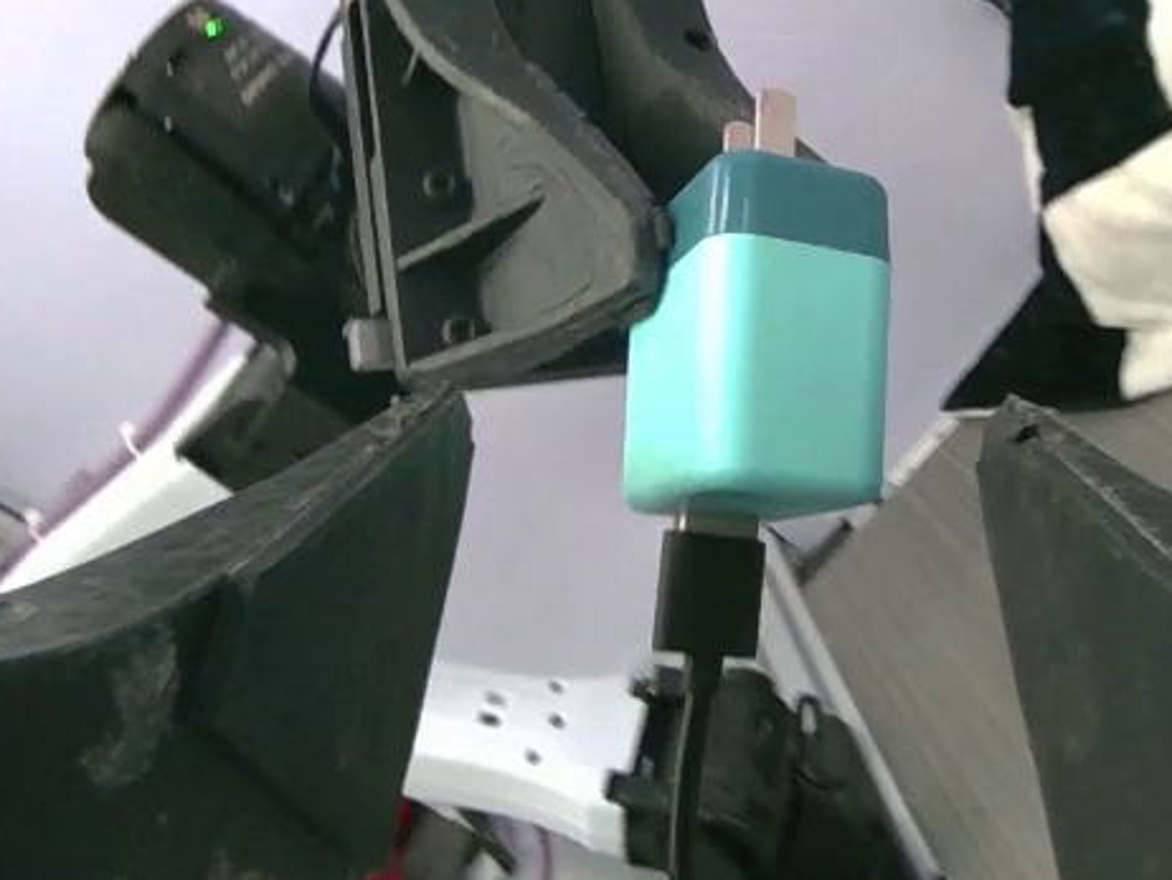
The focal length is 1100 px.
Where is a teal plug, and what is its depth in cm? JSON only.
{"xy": [759, 348], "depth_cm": 13.7}
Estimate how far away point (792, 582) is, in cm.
75.9
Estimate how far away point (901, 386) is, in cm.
80.7
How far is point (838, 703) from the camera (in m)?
0.639
